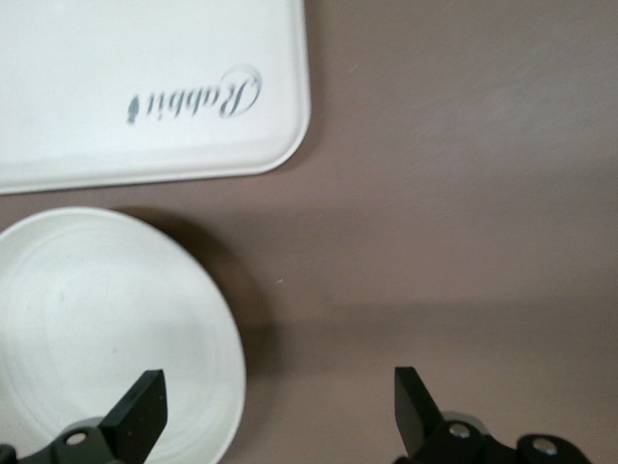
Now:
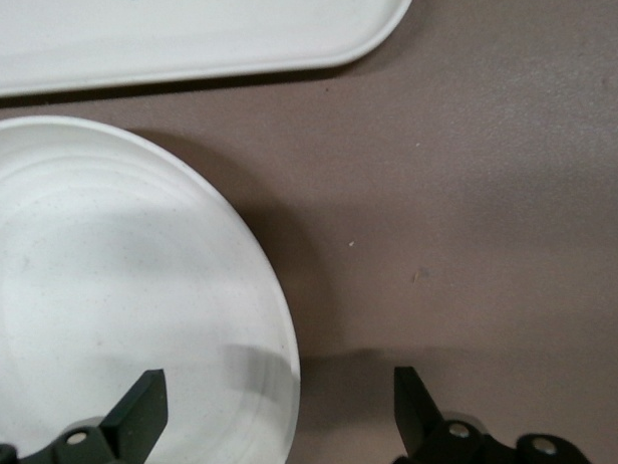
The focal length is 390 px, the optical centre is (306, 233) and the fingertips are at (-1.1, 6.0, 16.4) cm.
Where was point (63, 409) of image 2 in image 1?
[90, 398]
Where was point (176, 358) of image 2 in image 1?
[167, 359]
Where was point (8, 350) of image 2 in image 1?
[50, 357]
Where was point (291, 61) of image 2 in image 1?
[235, 168]
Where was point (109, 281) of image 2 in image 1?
[120, 308]
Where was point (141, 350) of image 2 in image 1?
[144, 354]
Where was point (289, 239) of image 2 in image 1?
[239, 278]
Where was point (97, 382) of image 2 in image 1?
[114, 377]
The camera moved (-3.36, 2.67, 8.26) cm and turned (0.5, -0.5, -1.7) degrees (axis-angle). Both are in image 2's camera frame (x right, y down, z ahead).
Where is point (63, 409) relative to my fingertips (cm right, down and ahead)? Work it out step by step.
Match in image 1: (90, 398)
Lens distortion: small
Without the rotation = (90, 398) rotated by (-0.5, 0.5, 1.7) degrees = (89, 395)
Parallax in x = 89 - 63 = 26 px
Pixels from centre = 89 - 306 = -217 px
Depth = (focal length * move right - pixels from centre * move ahead) / parallax = (390 * (-3.36) - (-217) * 8.26) / 26 = (-1310.4 - (-1792.42)) / 26 = 482.02 / 26 = 18.5 cm
Right of the camera ~ -11.7 cm
Down from the camera ~ 8.5 cm
From the fingertips = (right, down, depth) - fingertips = (-11.7, 8.5, 18.5) - (-1.1, 6.0, 16.4) = (-10.6, 2.5, 2.1) cm
Between the fingers? no
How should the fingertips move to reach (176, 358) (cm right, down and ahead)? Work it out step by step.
Match in image 1: (167, 359)
Lens distortion: small
Without the rotation = (167, 359) rotated by (-0.5, 0.5, 1.7) degrees = (167, 358)
Parallax in x = 167 - 176 = -9 px, too small to triangulate
Depth ~ 17.9 cm
Right of the camera = (x - centre x) * depth / focal length = (176 - 306) * 17.9 / 390 = -6.0 cm
Down from the camera = (y - centre y) * depth / focal length = (358 - 233) * 17.9 / 390 = 5.7 cm
From the fingertips = (right, down, depth) - fingertips = (-6.0, 5.7, 17.9) - (-1.1, 6.0, 16.4) = (-4.9, -0.3, 1.5) cm
Between the fingers? no
